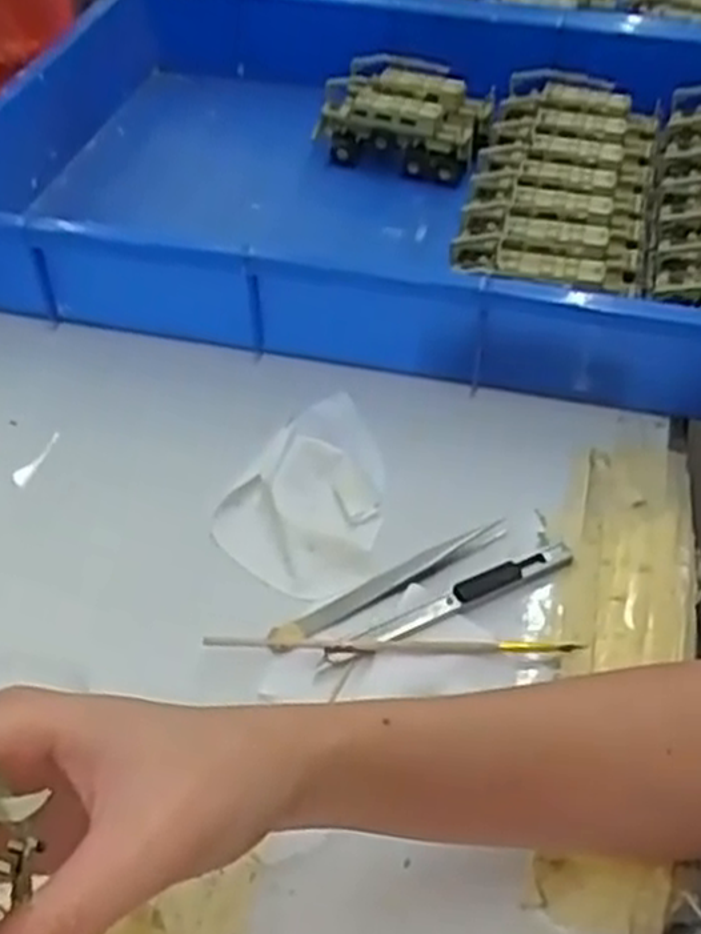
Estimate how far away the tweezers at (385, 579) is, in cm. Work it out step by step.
Edge pixels: (272, 644), (502, 524)
Physical size parallel to the image plane: about 11.8 cm
Size in the image = sqrt((502 - 272)^2 + (644 - 524)^2) = 259 px
Focal length: about 1060 px
Distance from the camera = focal length * physical size / size in the image = 1060 * 11.8 / 259 = 48.3 cm
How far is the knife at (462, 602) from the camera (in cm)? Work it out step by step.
Edge pixels: (322, 657), (576, 644)
Physical size parallel to the image plane: about 11.5 cm
Size in the image = sqrt((576 - 322)^2 + (657 - 644)^2) = 254 px
Distance from the camera = focal length * physical size / size in the image = 1060 * 11.5 / 254 = 48.0 cm
